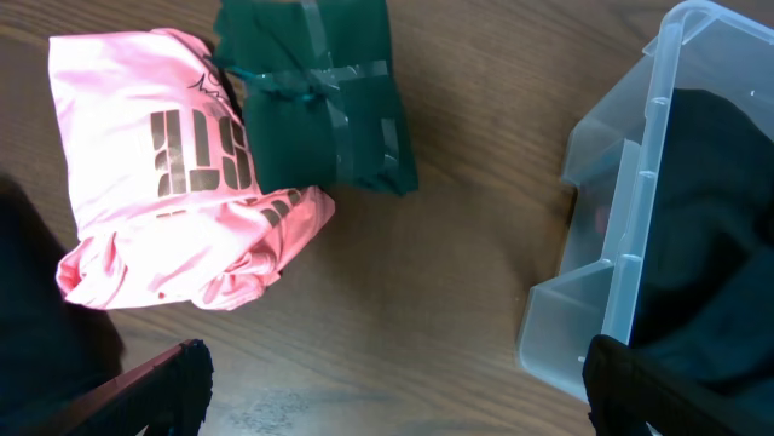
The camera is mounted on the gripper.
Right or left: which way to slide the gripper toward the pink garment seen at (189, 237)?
left

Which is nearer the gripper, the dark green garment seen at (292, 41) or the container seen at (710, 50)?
the dark green garment

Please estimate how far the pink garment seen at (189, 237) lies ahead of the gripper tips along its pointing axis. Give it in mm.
158 mm

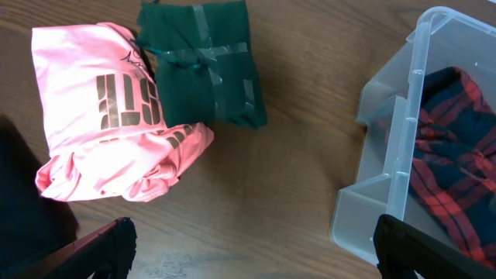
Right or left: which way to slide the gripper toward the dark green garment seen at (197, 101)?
left

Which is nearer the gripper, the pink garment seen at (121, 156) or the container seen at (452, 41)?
the pink garment

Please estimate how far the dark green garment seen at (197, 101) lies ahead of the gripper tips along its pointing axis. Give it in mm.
198 mm

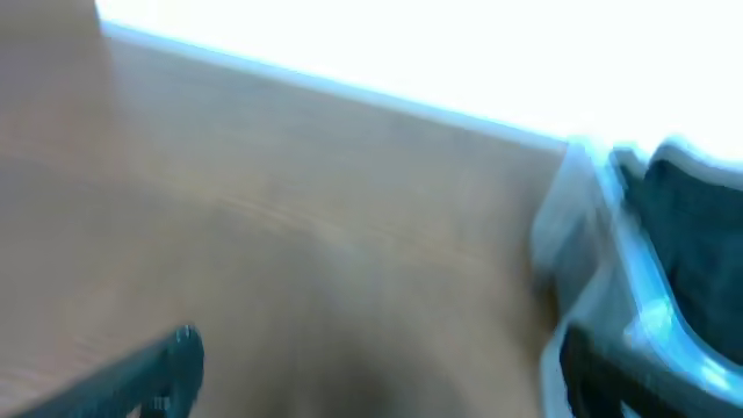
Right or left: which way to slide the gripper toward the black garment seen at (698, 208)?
right

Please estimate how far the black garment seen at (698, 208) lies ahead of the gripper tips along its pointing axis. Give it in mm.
135 mm

